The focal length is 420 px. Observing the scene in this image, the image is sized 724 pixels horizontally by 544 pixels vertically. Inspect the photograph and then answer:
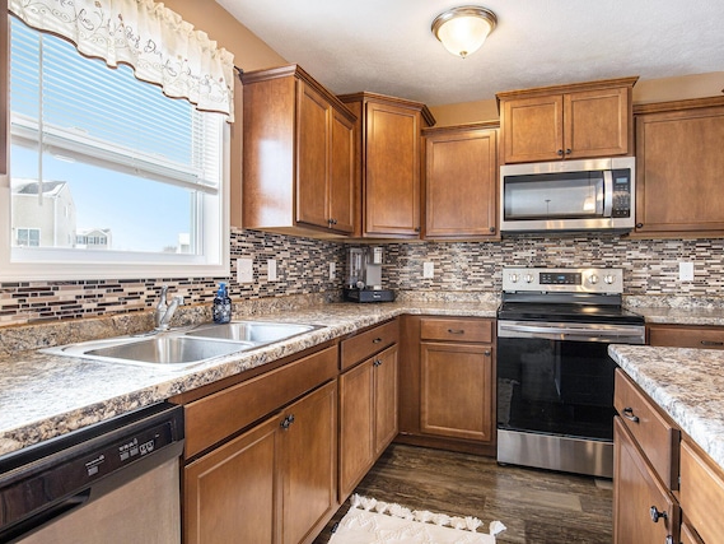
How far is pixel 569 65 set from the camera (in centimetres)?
264

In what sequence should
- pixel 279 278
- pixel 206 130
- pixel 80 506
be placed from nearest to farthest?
pixel 80 506 < pixel 206 130 < pixel 279 278

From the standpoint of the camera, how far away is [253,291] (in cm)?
232

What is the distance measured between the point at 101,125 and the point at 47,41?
0.29 m

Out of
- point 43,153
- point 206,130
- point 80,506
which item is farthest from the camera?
point 206,130

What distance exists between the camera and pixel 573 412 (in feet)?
7.80

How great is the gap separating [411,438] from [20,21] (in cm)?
273

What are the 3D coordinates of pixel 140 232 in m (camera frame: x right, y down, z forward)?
(-0.93, -0.17, 1.79)

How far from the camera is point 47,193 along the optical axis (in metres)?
1.44

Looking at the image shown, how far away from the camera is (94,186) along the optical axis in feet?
5.25

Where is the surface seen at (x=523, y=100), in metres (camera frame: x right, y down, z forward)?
(1.04, -1.10, 2.69)

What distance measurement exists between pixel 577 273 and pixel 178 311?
2.50 meters

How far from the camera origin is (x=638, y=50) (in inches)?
95.8

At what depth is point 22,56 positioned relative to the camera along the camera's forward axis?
134 centimetres

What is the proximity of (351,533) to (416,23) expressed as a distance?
247 cm

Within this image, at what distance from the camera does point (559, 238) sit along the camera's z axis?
9.82ft

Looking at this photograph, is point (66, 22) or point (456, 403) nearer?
point (66, 22)

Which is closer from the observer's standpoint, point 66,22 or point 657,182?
point 66,22

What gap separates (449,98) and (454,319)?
1694 millimetres

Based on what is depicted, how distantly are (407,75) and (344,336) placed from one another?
1.88 meters

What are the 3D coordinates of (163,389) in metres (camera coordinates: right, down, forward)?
(-0.43, 0.26, 0.93)

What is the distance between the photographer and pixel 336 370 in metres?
1.81

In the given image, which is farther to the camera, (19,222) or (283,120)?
(283,120)
